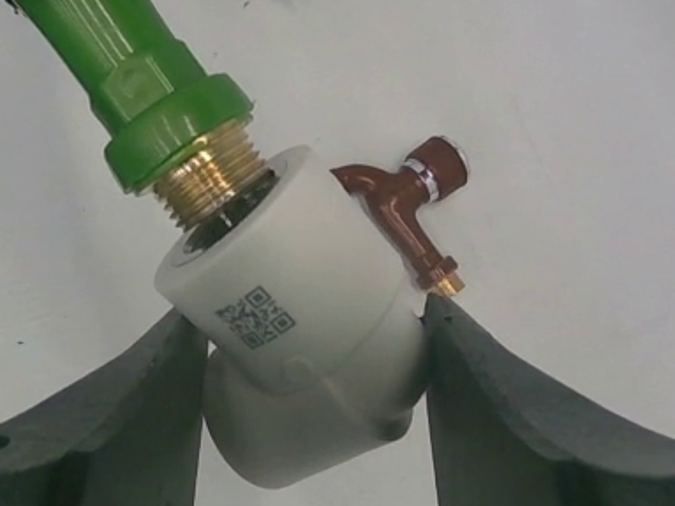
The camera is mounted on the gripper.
Give me the range from the camera to pixel <430, 196>. Answer in millimeters. Number only.
432

Could you check if pixel <254, 57> is closer to the camera than 200 mm?
Nope.

How far is pixel <133, 245> away from pixel <430, 196> in millimeters? Number only.
182

Who is nearer to the camera, pixel <133, 245> or pixel <533, 94>?
pixel <133, 245>

How much is the distance from pixel <533, 94> to pixel <254, 57> in millimeters? Number only.
212

Using depth, how far is pixel <85, 256> from pixel <328, 101> in millimeters? Number only.
187

How far into the scene is pixel <328, 101>, counting from the camera in millimeters? Number only.
457

I want to know how far pixel <85, 256> is from the camera. Answer in millimeters. Number only.
376

